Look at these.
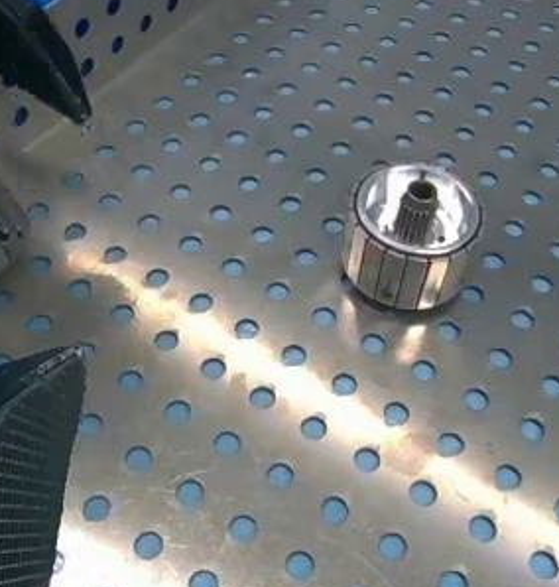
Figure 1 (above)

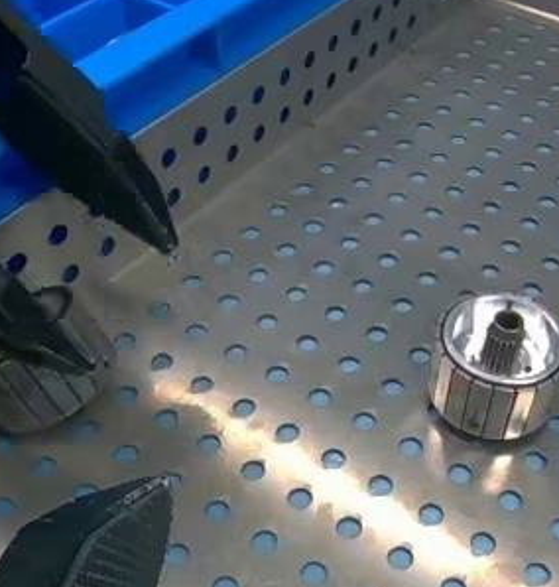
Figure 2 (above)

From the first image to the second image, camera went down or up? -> up
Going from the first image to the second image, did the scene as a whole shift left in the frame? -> no
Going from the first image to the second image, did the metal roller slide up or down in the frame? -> down
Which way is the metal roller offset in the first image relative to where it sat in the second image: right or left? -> left
